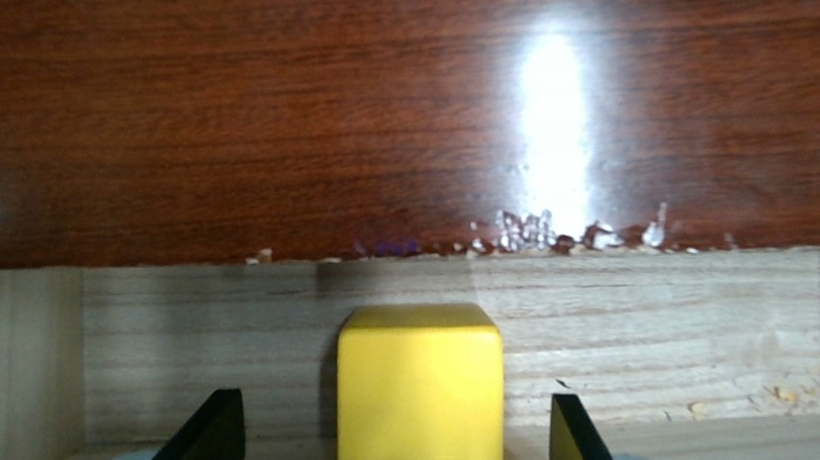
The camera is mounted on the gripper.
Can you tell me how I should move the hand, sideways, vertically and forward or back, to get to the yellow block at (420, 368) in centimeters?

0.6 cm right / 1.3 cm up / 0.2 cm back

